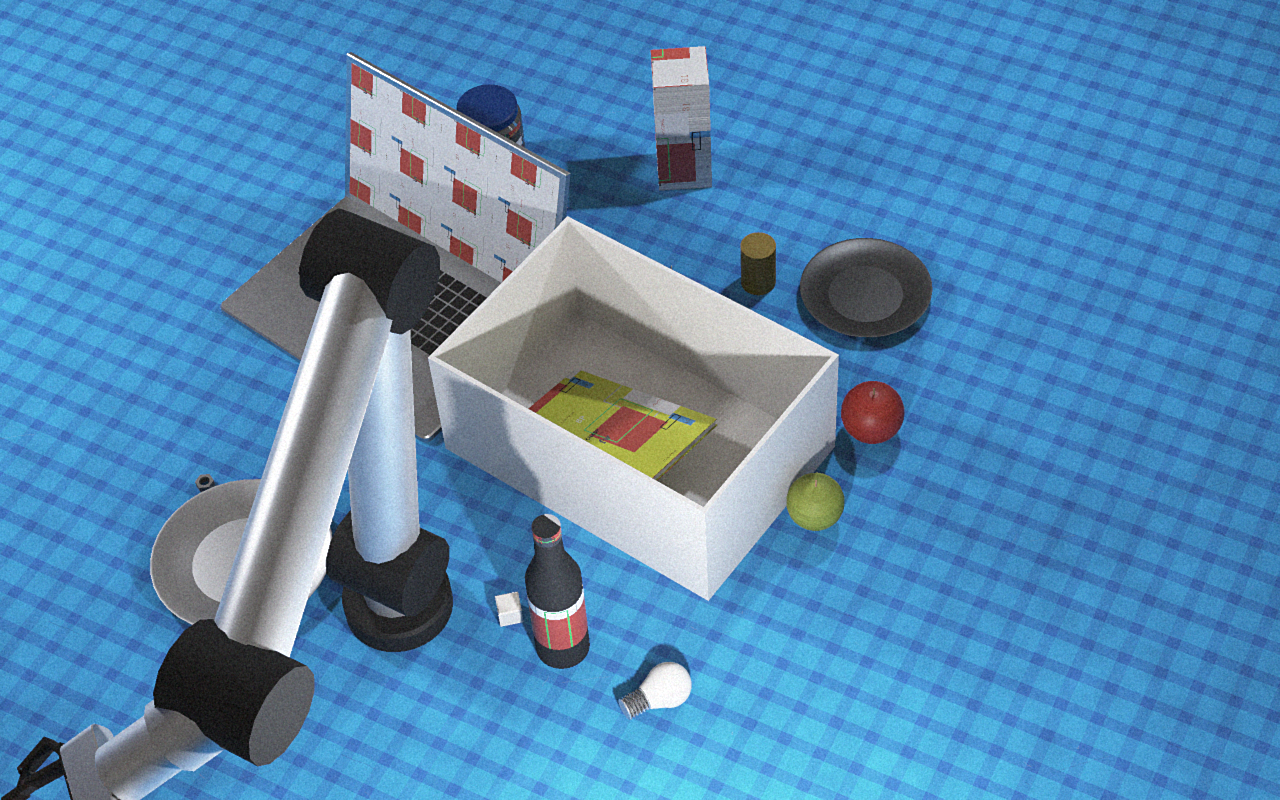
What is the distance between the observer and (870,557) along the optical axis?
243.7cm

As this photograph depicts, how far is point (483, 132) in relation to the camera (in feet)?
8.451

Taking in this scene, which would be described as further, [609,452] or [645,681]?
[609,452]

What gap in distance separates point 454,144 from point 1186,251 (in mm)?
920

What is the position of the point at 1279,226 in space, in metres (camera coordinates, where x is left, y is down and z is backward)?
(-0.805, -0.218, -2.716)

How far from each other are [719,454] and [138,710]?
0.720 meters

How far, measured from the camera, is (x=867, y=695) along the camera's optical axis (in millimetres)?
2327

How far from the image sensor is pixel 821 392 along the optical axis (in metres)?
2.410

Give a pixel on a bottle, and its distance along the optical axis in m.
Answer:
(556, 598), 2.256 m

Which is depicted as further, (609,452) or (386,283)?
(609,452)

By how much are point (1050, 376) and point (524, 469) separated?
644mm

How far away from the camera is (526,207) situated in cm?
259.1

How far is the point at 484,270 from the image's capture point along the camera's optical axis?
106.30 inches

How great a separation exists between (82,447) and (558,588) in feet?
2.258

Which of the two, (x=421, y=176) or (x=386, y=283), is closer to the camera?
(x=386, y=283)

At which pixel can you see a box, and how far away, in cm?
(682, 117), 270.1 cm

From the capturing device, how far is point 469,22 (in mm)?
3021

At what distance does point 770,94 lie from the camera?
2904mm

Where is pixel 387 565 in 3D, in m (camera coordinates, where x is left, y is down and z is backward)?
(0.269, 0.176, -2.298)
